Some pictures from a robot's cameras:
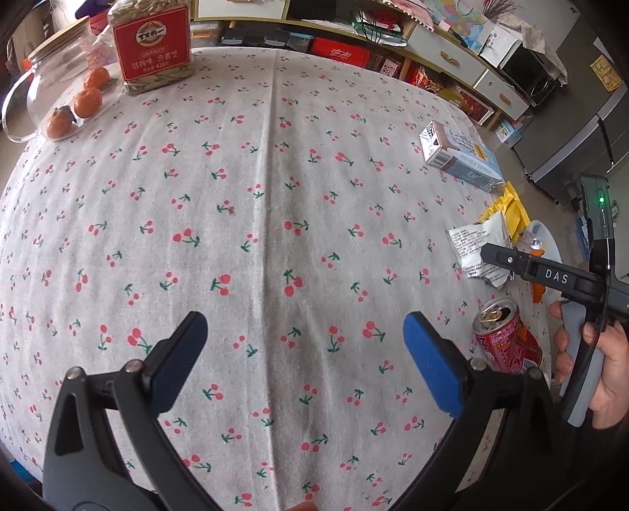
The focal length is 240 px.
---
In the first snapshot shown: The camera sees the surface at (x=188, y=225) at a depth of 15.1 cm.
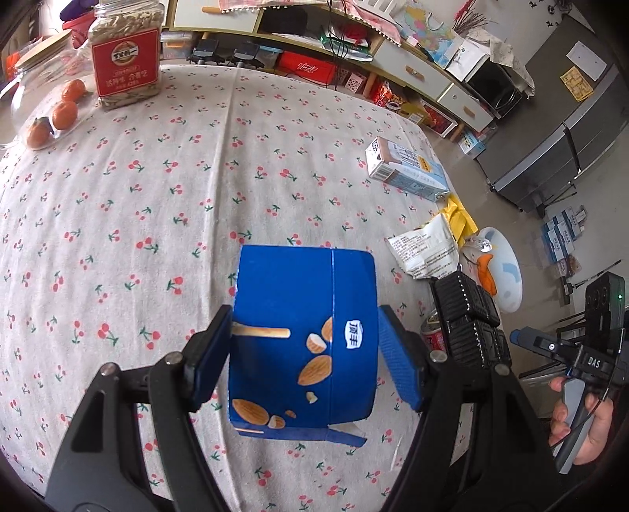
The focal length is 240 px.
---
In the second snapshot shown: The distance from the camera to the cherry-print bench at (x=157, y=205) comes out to 17.3 cm.
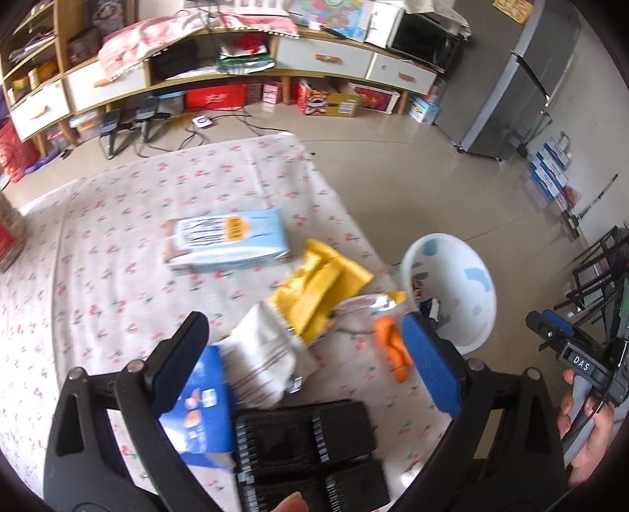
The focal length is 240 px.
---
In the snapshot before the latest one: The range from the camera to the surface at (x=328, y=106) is 32.7 cm.
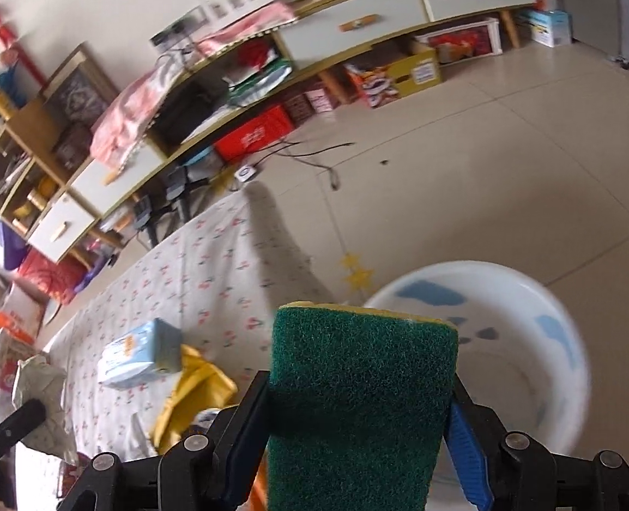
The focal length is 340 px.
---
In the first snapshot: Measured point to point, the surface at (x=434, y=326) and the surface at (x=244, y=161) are 20.3 cm apart.
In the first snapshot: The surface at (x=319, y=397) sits 13.1 cm from the camera.
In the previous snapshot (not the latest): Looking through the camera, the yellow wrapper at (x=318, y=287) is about 21.7 cm away.
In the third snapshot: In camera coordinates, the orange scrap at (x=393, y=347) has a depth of 21.2 cm.
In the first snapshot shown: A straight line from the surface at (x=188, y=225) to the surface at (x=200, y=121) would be 10.9 cm long.
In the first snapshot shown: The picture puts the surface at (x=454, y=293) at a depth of 18.3 cm.
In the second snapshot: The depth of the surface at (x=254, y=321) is 10.6 cm.
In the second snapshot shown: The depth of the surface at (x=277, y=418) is 8.7 cm.
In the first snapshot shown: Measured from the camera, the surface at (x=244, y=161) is 18.0 cm away.
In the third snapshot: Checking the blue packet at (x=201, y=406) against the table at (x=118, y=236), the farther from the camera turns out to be the table.
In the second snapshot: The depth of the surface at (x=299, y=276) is 11.6 cm.
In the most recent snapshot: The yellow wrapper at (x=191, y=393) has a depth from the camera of 24.8 cm.
